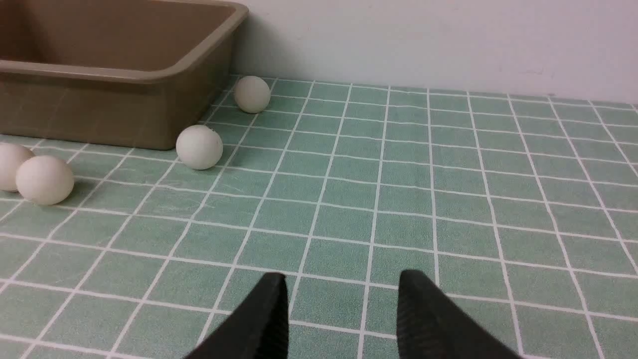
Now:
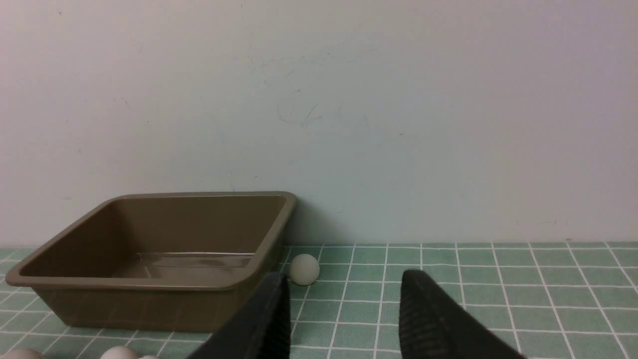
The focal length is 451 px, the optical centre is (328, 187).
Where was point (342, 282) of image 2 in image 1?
[295, 114]
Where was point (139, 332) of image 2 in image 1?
[46, 141]
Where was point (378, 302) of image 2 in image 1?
[334, 135]
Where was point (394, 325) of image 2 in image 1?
[352, 157]
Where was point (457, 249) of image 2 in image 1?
[429, 94]
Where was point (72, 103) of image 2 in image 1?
out of view
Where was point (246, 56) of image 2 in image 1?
out of view
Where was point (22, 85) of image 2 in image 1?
out of view
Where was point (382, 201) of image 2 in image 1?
[352, 27]
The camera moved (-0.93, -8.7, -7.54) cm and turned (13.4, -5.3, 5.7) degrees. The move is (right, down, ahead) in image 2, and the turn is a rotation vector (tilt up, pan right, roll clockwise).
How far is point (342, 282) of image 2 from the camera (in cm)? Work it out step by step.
In image 1: (295, 114)
Lens distortion: small
Without the rotation = (295, 114) rotated by (-13.4, 5.3, -5.7) degrees = (335, 222)
Shift in y = 222 - 282 = -60 px
Pixels from centre = 222 - 187 = 35 px
Depth = (focal length * move down - pixels from centre * move ahead) / shift = (451 * (-8.7) - 35 * (-7.54)) / (-60) = (-3923.7 - (-263.9)) / (-60) = -3659.8 / (-60) = 61.0 cm
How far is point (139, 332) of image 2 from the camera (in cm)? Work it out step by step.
In image 1: (46, 141)
Lens distortion: small
Without the rotation = (46, 141) rotated by (-13.4, 5.3, -5.7) degrees = (101, 272)
Shift in y = 272 - 332 = -60 px
Pixels from centre = 272 - 187 = 85 px
Depth = (focal length * move down - pixels from centre * move ahead) / shift = (451 * (-8.7) - 85 * (-7.54)) / (-60) = (-3923.7 - (-640.9)) / (-60) = -3282.8 / (-60) = 54.7 cm
